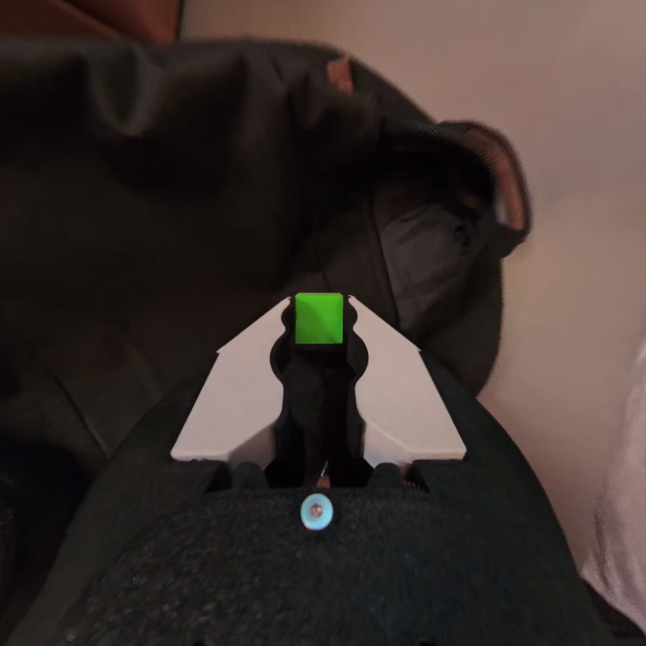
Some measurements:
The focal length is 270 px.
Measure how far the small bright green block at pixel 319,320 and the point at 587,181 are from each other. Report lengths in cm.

That's roughly 22 centimeters.

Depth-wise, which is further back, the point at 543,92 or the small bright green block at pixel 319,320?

The point at 543,92 is further.

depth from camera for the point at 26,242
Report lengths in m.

Looks like 0.12 meters.

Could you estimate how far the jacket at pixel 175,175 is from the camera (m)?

It's roughly 0.13 meters from the lens.

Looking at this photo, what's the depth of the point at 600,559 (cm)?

19 centimeters.

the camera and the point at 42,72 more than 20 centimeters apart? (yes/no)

No.

